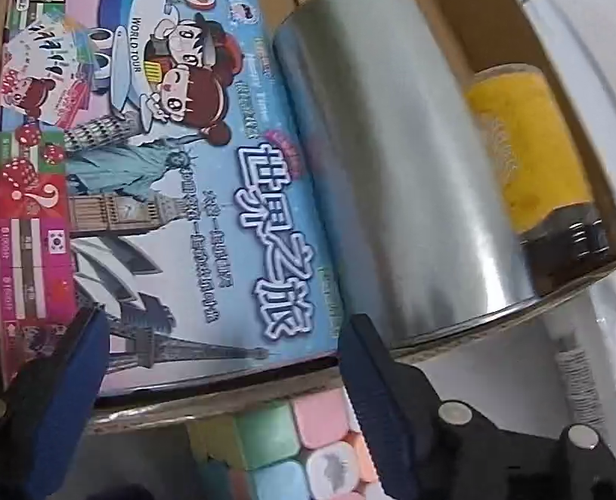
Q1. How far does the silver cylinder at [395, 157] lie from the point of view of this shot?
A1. Around 15.8 cm

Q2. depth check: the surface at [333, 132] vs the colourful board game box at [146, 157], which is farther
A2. The surface at [333, 132]

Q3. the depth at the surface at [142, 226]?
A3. Around 13.6 cm

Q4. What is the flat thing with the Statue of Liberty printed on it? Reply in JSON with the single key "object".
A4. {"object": "board game box"}

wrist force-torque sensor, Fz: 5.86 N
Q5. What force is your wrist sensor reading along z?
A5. My wrist sensor reads 5.86 N along z.

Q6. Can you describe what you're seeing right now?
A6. I'm looking down past my two gripper fingers at a cardboard box holding several items, with a pastel-coloured puzzle cube beneath its edge.

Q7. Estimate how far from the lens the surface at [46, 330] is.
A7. Around 11.2 cm

